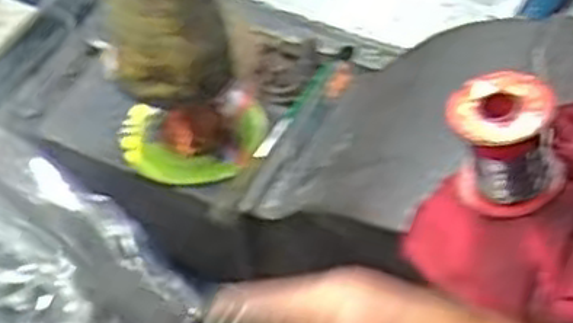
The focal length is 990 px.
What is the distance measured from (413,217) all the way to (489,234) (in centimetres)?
4.2

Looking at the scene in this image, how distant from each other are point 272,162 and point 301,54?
0.290 metres

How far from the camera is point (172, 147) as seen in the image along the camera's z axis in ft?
2.317

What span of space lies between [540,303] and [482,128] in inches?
3.54

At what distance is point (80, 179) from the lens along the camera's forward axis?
72.7 cm

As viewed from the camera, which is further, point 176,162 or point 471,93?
point 176,162

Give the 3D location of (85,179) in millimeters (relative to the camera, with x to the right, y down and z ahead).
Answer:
(-145, 13, 727)

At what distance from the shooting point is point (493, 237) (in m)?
0.494

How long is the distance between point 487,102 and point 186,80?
20.5cm

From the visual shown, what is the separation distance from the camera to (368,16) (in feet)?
3.276

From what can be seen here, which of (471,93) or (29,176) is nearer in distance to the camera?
(471,93)

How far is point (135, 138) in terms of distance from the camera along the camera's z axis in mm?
714

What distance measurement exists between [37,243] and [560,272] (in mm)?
420

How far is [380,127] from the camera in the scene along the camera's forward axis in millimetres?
605

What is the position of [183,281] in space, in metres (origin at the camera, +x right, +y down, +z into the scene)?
(-0.075, 0.087, 0.736)

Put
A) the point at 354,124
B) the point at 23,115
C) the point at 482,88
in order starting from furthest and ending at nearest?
the point at 23,115, the point at 354,124, the point at 482,88

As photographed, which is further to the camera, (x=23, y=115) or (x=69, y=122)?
(x=23, y=115)

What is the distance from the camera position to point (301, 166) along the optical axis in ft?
2.103

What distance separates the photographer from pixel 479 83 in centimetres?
49.7

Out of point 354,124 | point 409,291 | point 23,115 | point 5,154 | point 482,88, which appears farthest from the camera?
point 23,115

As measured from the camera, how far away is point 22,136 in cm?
71.7

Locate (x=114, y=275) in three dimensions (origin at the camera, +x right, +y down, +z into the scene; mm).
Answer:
(-125, 83, 734)

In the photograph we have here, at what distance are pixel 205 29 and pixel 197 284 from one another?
22.7 cm
